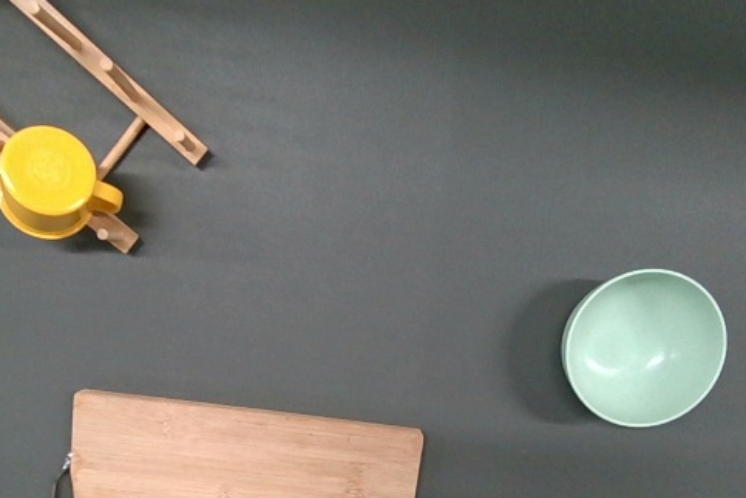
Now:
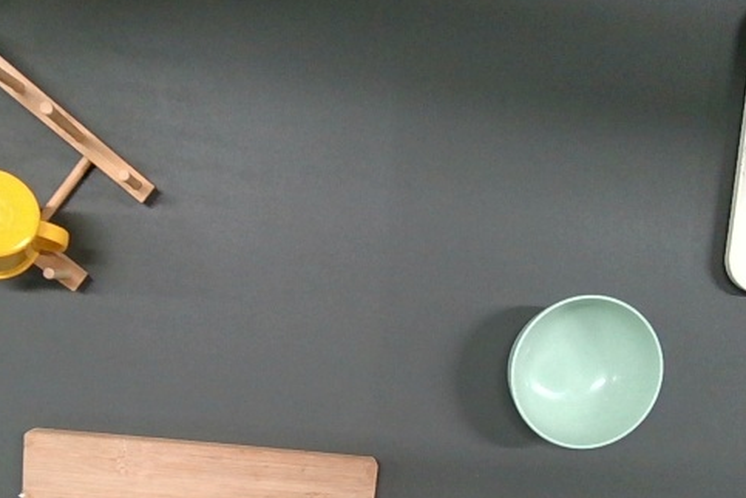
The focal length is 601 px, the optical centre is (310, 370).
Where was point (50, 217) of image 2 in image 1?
[104, 177]
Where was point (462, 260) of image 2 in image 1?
[519, 230]
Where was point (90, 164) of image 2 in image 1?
[144, 125]
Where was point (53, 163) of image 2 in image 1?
[107, 123]
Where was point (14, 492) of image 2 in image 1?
[63, 451]
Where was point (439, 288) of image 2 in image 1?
[494, 258]
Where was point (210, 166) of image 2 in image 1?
[264, 128]
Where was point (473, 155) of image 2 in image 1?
[535, 120]
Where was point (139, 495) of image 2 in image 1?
[185, 458]
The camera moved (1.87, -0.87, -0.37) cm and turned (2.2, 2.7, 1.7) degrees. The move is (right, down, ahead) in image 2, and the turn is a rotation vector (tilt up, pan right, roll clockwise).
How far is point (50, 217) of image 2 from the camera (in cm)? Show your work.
In image 1: (104, 177)
Lens distortion: small
Corrected for the turn = (104, 177) rotated by (-2.2, -2.7, -1.7) degrees = (69, 206)
Disparity in x = 69 - 50 = 19 px
Pixels from centre = 69 - 310 = -241 px
Depth = (focal length · move right - pixels from centre · move ahead) / disparity = (601 · 1.87 - (-241) · (-0.37)) / 19 = (1123.87 - 89.17) / 19 = 1034.7 / 19 = 54.5 cm
